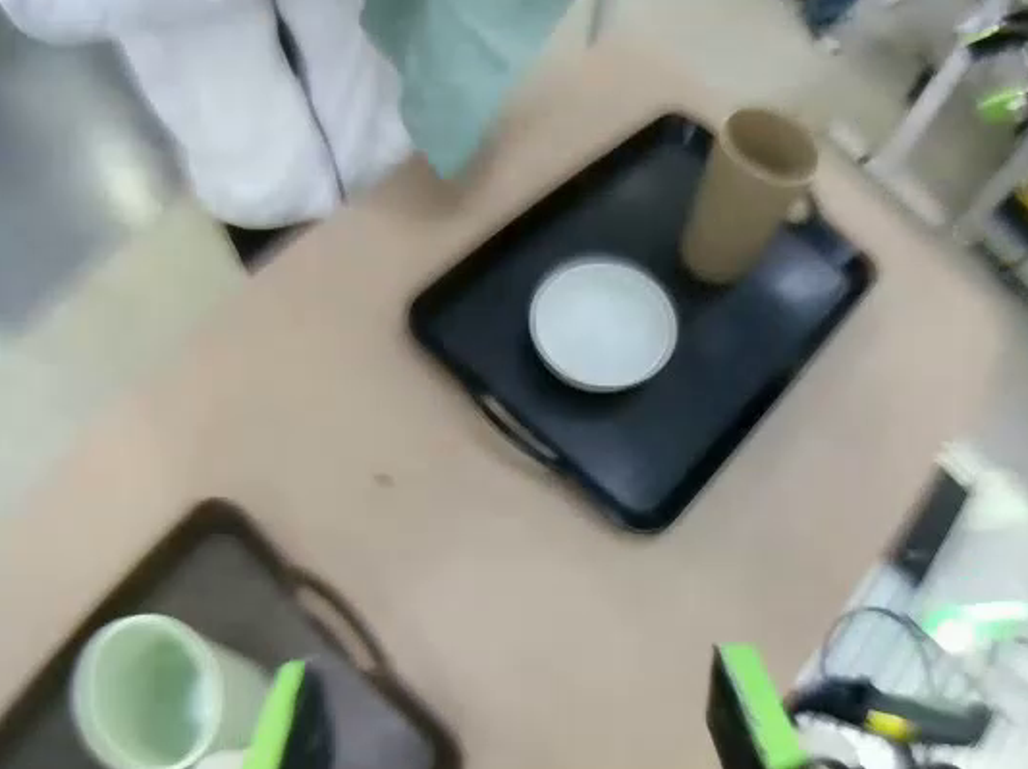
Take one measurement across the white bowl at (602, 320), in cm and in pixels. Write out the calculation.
Actual size ≈ 12.0 cm
Edge pixels: (529, 324), (676, 324)
Apparent size = 676 − 529 = 147 px
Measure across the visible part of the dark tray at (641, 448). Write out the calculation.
Actual size ≈ 28.2 cm
Edge pixels: (527, 212), (765, 412)
Apparent size = √((765 − 527)² + (412 − 212)²) = 311 px
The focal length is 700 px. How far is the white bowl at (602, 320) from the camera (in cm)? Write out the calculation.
Distance = focal length × actual size ÷ apparent size = 700 × 12.0 ÷ 147 = 57.1 cm
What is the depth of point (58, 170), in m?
1.601
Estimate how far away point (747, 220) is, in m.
0.535
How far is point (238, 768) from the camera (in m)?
0.098
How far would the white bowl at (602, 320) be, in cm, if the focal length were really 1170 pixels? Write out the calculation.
Distance = focal length × actual size ÷ apparent size = 1170 × 12.0 ÷ 147 = 95.5 cm
